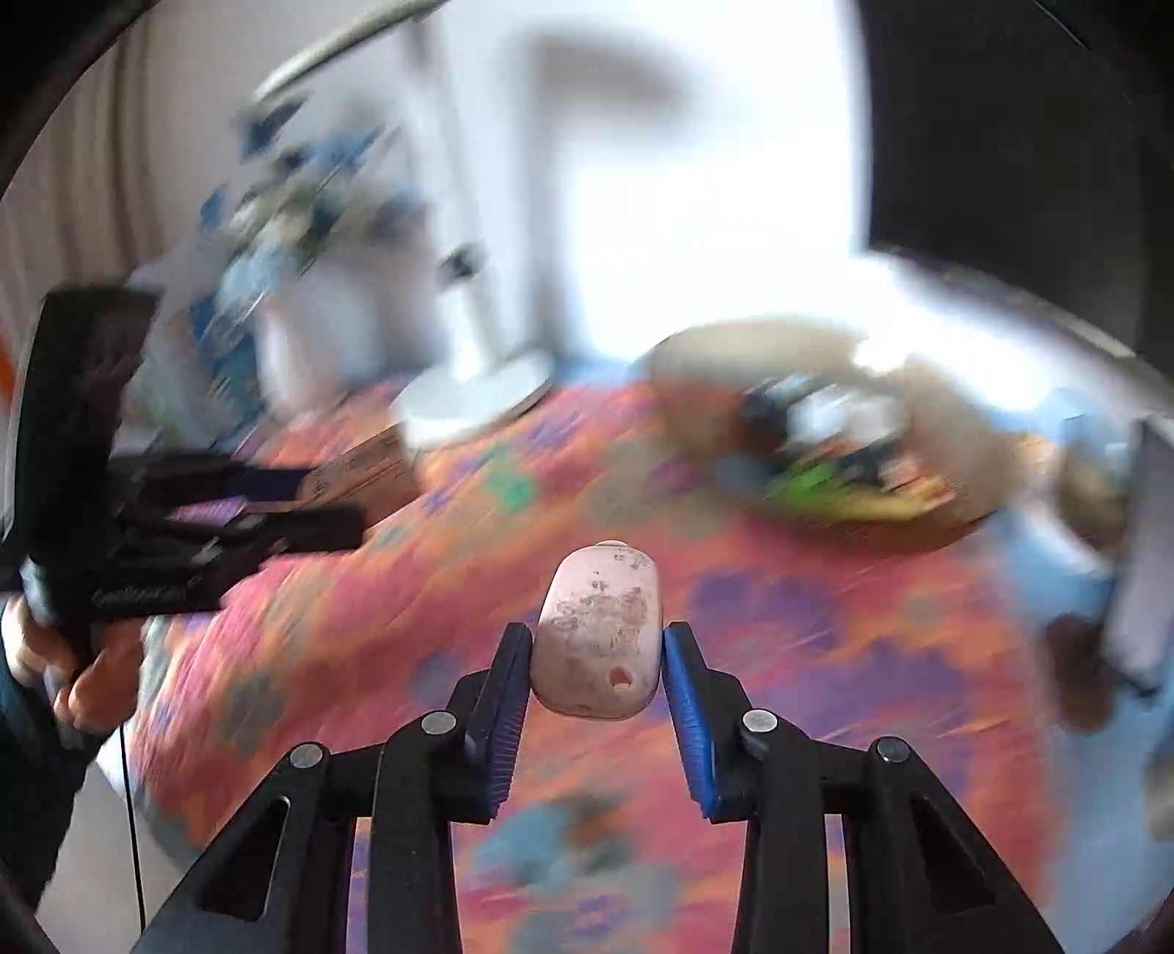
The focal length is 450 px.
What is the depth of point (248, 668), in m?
0.218
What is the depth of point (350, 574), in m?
0.273
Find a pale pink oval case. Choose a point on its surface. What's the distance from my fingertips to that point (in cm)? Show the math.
Where the fingertips would meet: pixel (594, 641), depth ~ 12.9 cm
Pale pink oval case: pixel (596, 641), depth ~ 11.2 cm
Forward = object depth - fingertip depth = 11.2 - 12.9 = -1.7 cm
Right of the fingertips ~ 0.0 cm
Down from the fingertips ~ -0.5 cm
Straight-line distance = sqrt(forward**2 + right**2 + down**2) = sqrt((-1.7)**2 + 0.0**2 + (-0.5)**2) = 1.8 cm
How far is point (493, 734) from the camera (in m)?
0.075
